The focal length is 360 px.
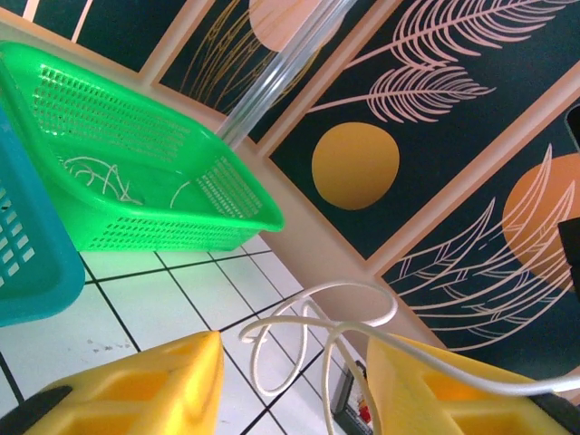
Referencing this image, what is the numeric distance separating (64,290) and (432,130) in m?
0.642

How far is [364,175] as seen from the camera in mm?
712

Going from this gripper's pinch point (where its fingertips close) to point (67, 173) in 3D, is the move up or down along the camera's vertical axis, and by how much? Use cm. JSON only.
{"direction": "up", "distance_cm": 7.1}

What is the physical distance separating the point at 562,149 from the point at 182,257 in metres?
0.621

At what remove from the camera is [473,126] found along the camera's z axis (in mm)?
633

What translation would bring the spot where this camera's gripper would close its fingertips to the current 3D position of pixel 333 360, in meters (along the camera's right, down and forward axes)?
(0.070, 0.187, 0.468)

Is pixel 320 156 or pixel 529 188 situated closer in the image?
pixel 529 188

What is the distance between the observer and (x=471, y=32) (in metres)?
0.635

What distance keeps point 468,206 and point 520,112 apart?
17.7 cm

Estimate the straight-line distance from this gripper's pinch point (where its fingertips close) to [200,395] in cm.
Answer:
2.7

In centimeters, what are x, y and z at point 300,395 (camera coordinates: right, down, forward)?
(1.5, 21.7, 44.1)

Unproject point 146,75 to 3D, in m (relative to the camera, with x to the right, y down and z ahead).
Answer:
(-0.230, -0.233, 0.576)

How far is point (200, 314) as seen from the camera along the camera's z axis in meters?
0.424

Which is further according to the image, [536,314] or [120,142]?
[536,314]

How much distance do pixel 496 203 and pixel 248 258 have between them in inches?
17.29

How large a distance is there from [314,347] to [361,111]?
457mm

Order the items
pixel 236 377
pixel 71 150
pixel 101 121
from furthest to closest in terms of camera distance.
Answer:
1. pixel 101 121
2. pixel 71 150
3. pixel 236 377

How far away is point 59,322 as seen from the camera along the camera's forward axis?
0.963ft

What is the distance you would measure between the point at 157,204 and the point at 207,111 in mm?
292

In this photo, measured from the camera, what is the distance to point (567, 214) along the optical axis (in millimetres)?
576

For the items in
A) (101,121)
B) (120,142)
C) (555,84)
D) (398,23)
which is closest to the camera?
(101,121)

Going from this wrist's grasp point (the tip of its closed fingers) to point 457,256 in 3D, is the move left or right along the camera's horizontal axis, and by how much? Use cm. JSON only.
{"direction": "right", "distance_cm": 30.3}

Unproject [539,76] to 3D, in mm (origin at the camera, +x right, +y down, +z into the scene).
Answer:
(421, -239, 593)

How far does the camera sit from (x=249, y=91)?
0.769 m

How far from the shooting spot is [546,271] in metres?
0.587

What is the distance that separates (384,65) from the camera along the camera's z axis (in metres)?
0.697

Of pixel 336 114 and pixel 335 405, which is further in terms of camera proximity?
pixel 336 114
